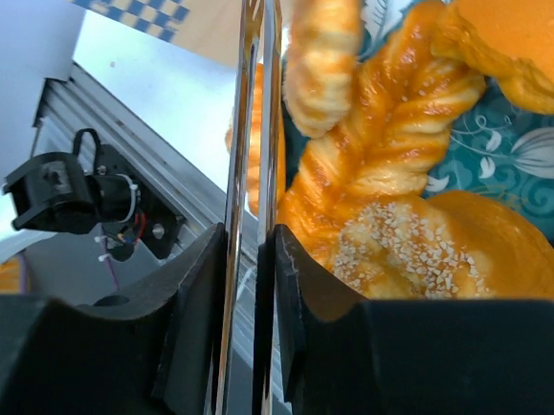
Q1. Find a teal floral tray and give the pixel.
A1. x=519, y=185

